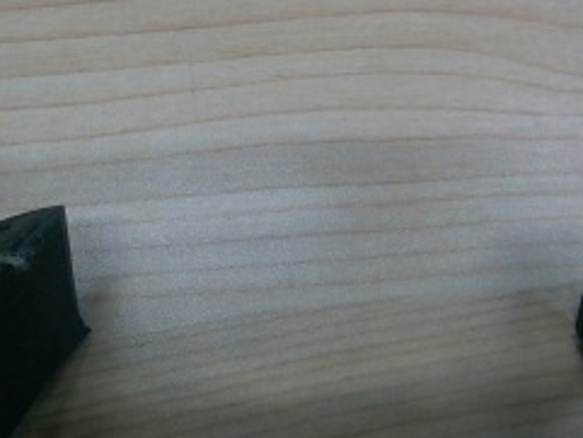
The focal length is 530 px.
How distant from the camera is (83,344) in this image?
0.094 m

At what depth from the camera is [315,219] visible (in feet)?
0.346

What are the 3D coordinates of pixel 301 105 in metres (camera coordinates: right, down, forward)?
(0.002, -0.025, 0.117)

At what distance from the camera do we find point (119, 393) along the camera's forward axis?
9.1cm

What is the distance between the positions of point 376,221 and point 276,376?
0.036 meters

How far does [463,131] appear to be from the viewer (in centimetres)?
11.5

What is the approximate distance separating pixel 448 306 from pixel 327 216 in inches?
1.13

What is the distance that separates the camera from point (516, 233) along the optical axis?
0.346ft

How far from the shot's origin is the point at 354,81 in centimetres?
12.0

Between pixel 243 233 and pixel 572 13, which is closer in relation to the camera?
pixel 243 233

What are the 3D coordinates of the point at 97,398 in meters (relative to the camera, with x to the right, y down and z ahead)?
(-0.034, 0.031, 0.090)

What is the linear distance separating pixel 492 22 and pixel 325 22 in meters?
0.041

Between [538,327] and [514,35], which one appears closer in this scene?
[538,327]

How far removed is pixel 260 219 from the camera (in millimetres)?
105

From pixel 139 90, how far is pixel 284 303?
5.9 cm

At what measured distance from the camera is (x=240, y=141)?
0.112 m

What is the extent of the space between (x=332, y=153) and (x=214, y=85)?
0.032m

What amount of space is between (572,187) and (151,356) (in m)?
0.091

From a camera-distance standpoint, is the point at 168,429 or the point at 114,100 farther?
the point at 114,100

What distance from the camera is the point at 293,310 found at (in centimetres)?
9.8

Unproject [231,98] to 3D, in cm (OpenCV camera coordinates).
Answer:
(-1.4, -2.7, 11.7)
